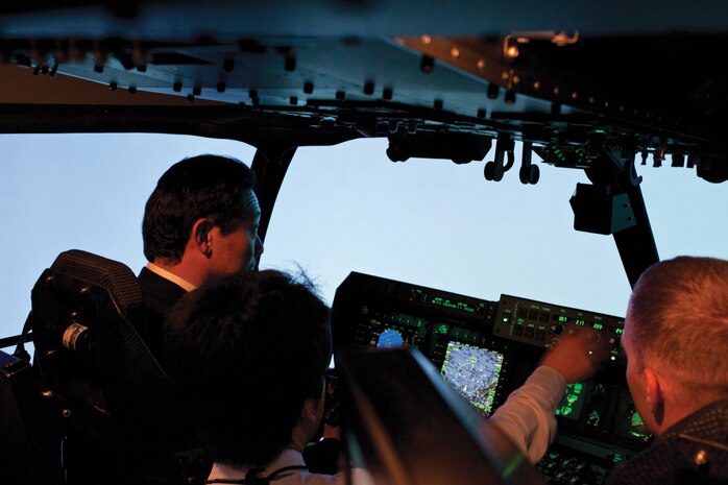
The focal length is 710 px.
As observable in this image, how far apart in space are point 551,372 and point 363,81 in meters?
0.84

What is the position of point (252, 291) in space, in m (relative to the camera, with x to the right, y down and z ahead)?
(-0.19, 0.08, 1.22)

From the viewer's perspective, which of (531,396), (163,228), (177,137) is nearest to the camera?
(531,396)

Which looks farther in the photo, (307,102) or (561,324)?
(561,324)

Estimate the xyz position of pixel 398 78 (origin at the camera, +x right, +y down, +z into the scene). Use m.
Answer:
(0.05, -0.23, 0.99)

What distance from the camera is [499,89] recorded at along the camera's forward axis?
955 mm

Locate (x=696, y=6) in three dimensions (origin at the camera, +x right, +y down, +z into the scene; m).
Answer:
(0.28, -0.20, 0.60)

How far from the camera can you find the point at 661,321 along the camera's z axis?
1100 mm

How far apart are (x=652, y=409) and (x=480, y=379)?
108 cm

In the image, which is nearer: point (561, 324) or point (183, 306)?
point (183, 306)

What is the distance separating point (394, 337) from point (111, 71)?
1.37 metres

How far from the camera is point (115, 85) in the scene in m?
1.55

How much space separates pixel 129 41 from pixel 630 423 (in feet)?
5.55

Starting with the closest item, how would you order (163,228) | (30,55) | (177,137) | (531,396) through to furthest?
(30,55), (531,396), (163,228), (177,137)

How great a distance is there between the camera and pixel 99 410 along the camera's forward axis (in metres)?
1.62

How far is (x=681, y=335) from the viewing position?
1076mm

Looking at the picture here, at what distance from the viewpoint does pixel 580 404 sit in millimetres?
2049

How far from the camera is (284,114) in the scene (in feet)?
6.72

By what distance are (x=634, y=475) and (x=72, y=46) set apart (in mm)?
887

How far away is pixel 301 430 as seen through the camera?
1237 millimetres

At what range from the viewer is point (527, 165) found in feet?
6.54

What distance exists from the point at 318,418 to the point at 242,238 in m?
0.86

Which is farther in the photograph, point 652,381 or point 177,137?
point 177,137
